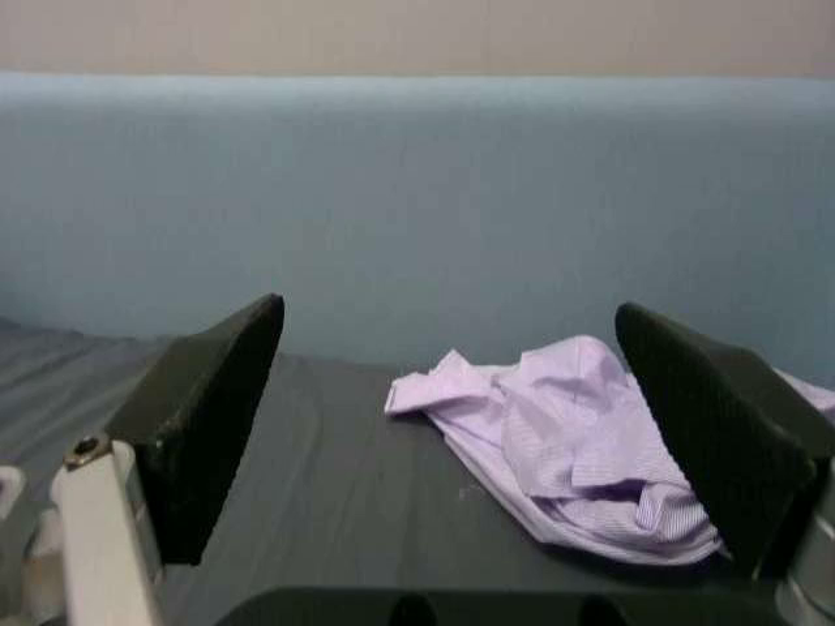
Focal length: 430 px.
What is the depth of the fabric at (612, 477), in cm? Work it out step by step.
Actual size ≈ 34.8 cm
Opposite edges: (481, 367), (706, 555)
Size in pixels = √((706 - 481)² + (555 - 367)²) = 293 px
Depth = focal length · actual size / size in pixels = 430 · 34.8 / 293 = 51.1 cm
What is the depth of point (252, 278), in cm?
80.0
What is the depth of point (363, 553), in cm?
42.5
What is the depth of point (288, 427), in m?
0.584
